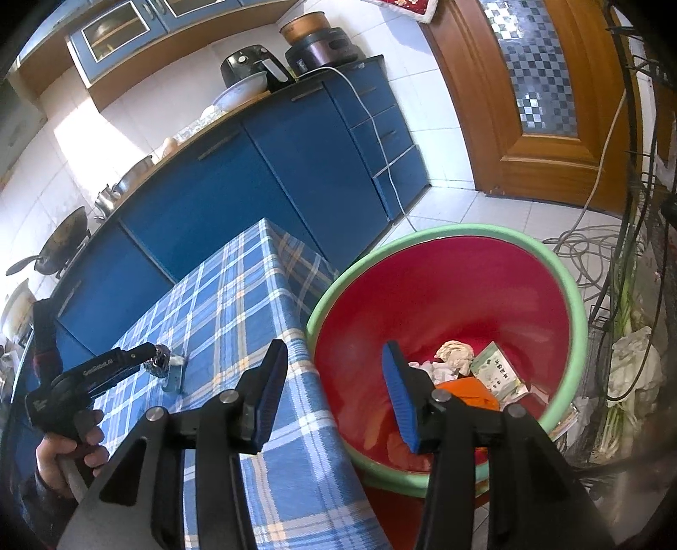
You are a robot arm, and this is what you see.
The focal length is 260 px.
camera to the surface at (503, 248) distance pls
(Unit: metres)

Approximately 0.211 metres.

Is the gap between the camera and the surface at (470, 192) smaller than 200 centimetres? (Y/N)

Y

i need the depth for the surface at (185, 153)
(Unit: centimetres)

Looks like 58.7 centimetres.

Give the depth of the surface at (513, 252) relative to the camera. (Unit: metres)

It's 0.202 metres away.

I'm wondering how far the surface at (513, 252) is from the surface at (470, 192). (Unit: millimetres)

I get 1146 millimetres.

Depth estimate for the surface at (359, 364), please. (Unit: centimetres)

30.3 centimetres or so.

